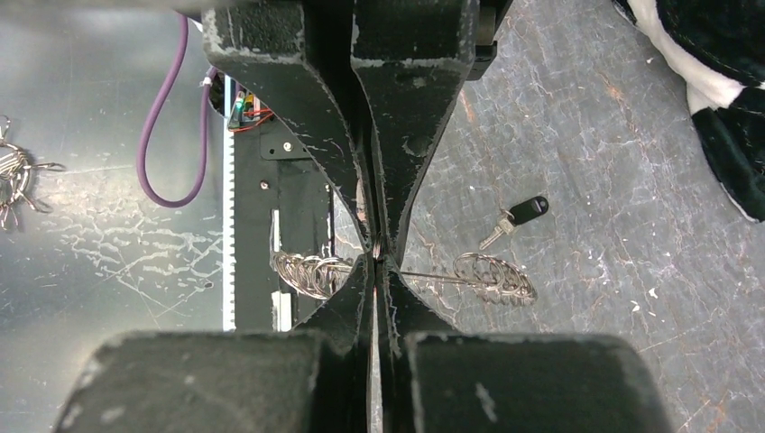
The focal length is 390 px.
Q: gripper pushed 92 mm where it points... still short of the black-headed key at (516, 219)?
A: yep
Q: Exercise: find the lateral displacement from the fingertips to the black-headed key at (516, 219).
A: right by 154 mm
